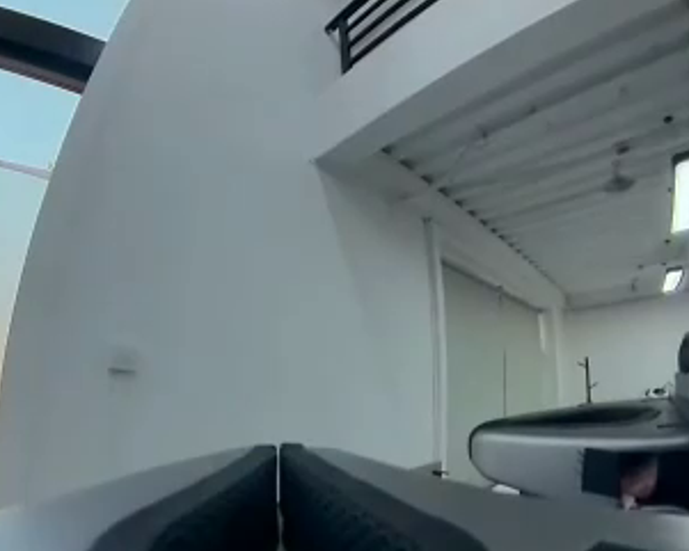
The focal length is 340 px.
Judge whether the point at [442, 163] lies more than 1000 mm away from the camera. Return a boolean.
true
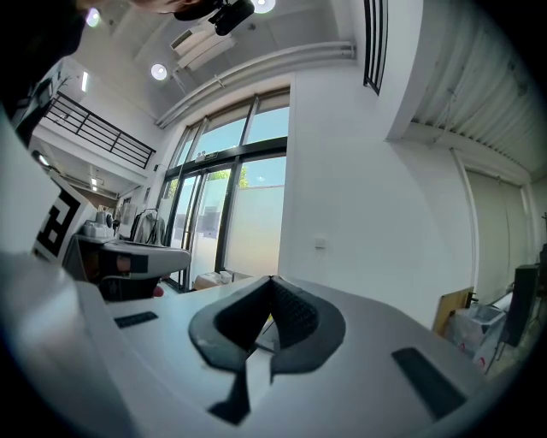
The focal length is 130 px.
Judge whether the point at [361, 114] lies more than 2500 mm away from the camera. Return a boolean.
false
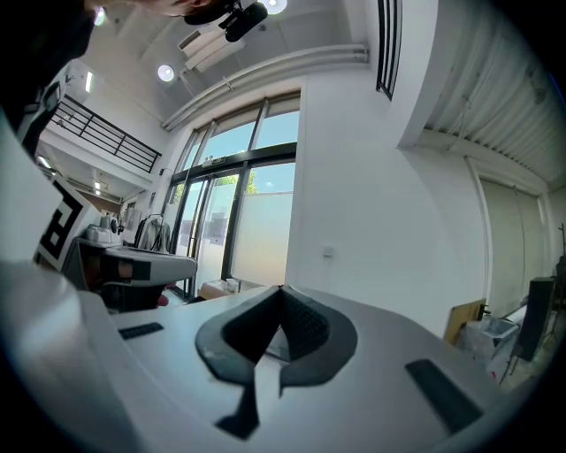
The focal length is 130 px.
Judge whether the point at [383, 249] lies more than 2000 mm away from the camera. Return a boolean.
false
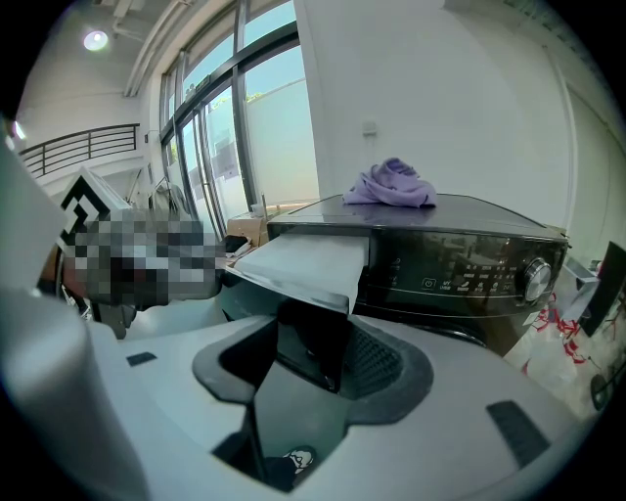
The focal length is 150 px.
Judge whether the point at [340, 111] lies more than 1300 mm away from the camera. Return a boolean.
false
